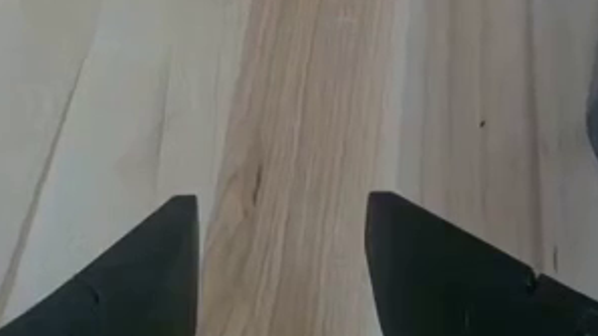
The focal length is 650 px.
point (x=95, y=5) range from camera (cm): 18.4
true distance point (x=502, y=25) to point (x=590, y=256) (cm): 6.4
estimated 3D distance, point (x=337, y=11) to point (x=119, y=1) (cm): 6.4
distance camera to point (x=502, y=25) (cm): 18.4
